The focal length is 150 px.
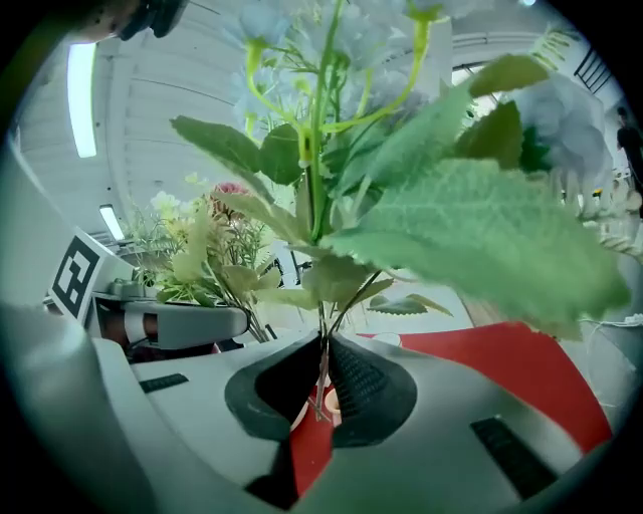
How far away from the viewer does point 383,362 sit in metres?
0.062

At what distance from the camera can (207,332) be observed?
89mm

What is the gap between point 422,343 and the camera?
36.1cm

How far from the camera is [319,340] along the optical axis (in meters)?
0.098

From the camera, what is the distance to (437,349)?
1.019ft

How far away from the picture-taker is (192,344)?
81 millimetres

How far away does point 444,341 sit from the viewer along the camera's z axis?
1.069ft

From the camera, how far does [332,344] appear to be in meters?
0.095
